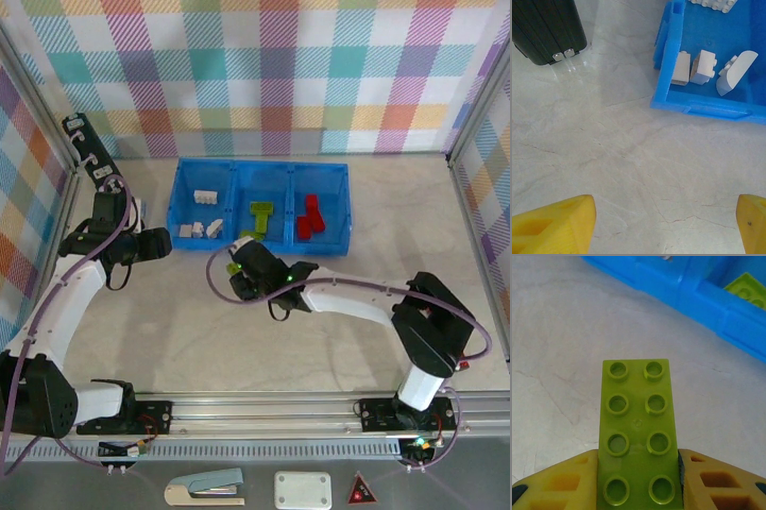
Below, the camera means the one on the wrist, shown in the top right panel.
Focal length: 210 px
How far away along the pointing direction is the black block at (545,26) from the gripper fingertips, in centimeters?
That'd be 13.1 centimeters.
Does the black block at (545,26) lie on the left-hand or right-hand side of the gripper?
Left for the black block at (545,26).
